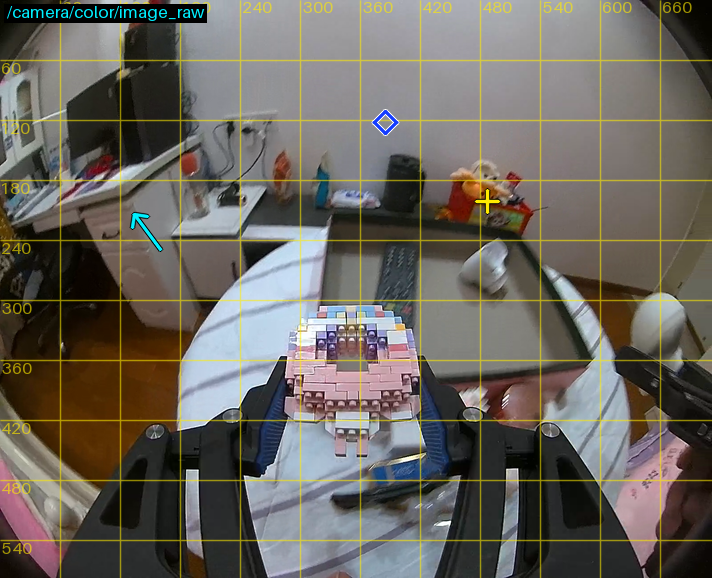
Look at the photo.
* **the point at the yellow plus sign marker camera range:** 91.1 cm
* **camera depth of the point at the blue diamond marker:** 95.1 cm
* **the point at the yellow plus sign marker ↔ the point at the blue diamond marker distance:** 51.2 cm
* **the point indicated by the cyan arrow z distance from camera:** 65.4 cm
